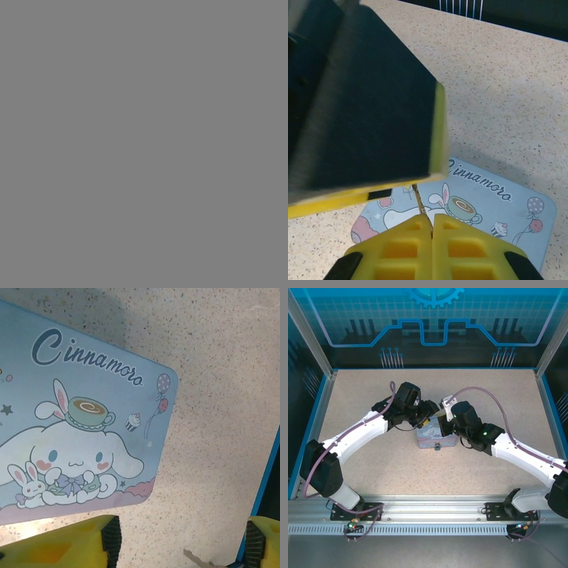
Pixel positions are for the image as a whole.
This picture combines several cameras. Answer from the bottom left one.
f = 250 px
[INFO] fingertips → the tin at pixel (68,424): 11.4 centimeters
